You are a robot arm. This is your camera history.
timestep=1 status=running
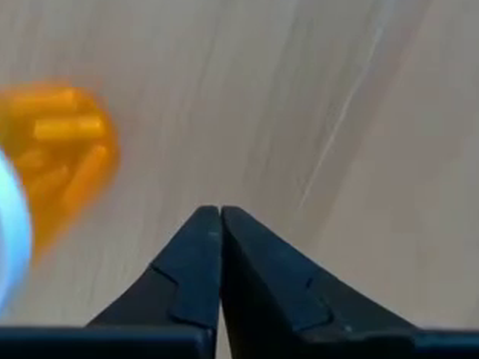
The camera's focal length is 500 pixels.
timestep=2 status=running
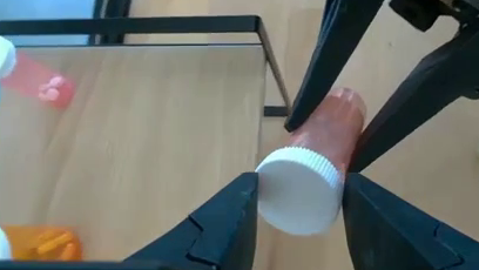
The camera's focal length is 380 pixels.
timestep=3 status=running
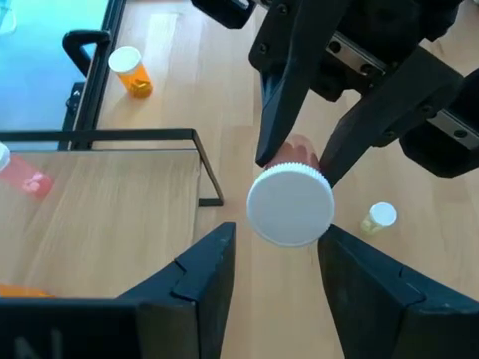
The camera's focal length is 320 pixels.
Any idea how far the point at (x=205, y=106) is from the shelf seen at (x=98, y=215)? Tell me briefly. About 27.5 centimetres apart.
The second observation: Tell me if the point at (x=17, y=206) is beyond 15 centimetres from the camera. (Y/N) Y
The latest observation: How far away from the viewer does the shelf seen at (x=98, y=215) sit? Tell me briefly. The depth is 28.8 centimetres.
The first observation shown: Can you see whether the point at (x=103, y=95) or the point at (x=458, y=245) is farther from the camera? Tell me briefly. the point at (x=458, y=245)
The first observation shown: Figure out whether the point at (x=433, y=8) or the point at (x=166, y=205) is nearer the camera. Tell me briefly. The point at (x=166, y=205) sits closer.
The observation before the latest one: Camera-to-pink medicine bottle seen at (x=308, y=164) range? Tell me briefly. About 11.1 centimetres from the camera.
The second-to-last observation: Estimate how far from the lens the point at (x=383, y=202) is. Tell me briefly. 8.2 centimetres, roughly.
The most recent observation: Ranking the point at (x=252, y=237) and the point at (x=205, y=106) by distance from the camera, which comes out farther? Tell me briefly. Looks like the point at (x=205, y=106).
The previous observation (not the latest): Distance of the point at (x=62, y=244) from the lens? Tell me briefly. 23.8 centimetres from the camera.
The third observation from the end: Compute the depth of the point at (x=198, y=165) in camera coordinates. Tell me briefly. 14.7 centimetres or so.
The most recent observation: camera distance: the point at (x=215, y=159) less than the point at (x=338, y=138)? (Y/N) N
